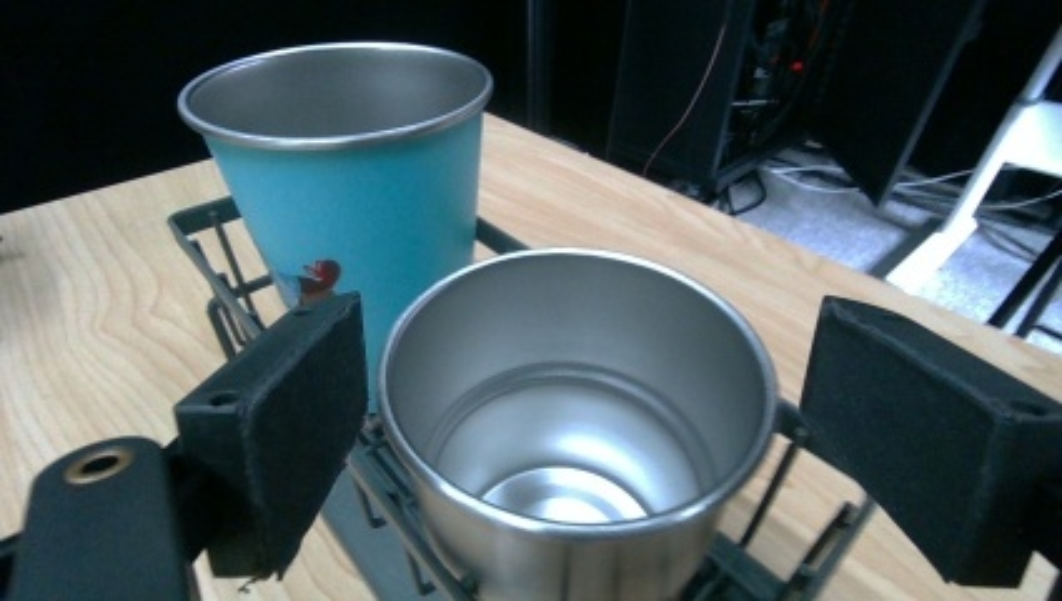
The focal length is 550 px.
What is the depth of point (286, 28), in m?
1.02
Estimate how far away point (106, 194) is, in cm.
43.3
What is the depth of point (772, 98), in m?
1.68
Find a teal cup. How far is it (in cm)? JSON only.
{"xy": [336, 123], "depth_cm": 19.3}
